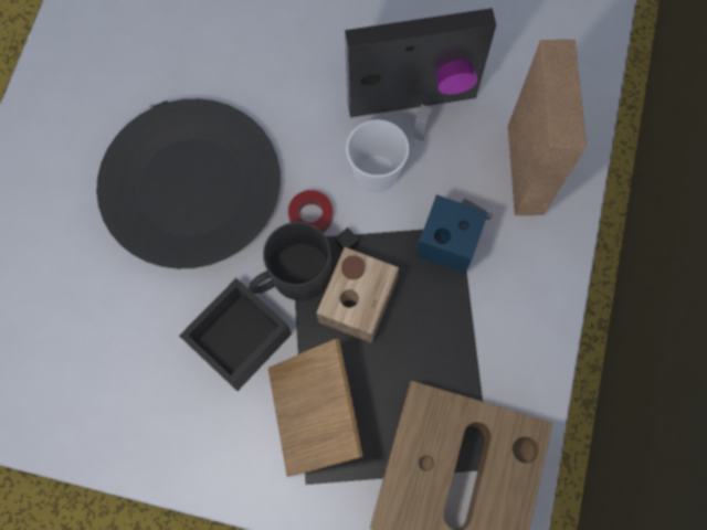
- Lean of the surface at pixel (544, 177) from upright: 0 deg
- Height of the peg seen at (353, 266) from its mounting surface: 0.9 cm
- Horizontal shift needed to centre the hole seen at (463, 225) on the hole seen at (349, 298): 17.0 cm
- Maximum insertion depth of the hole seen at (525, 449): 2.8 cm
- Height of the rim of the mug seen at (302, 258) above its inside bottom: 7.5 cm
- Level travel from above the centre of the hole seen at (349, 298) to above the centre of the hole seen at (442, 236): 13.9 cm
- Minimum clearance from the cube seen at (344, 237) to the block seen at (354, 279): 0.6 cm
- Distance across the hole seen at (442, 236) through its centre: 2.2 cm
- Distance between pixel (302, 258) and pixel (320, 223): 5.3 cm
